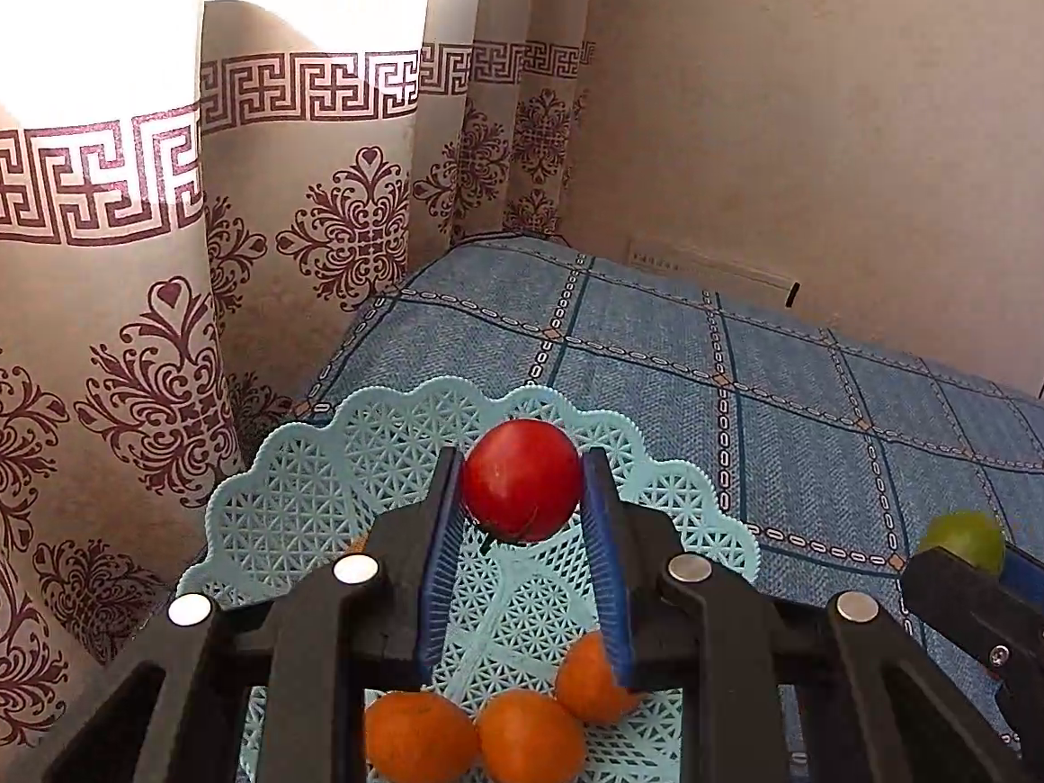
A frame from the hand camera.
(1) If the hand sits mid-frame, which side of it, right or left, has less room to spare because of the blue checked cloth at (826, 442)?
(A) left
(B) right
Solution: B
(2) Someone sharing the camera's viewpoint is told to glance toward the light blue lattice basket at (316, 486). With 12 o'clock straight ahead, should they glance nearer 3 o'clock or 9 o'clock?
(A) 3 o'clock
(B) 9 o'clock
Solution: B
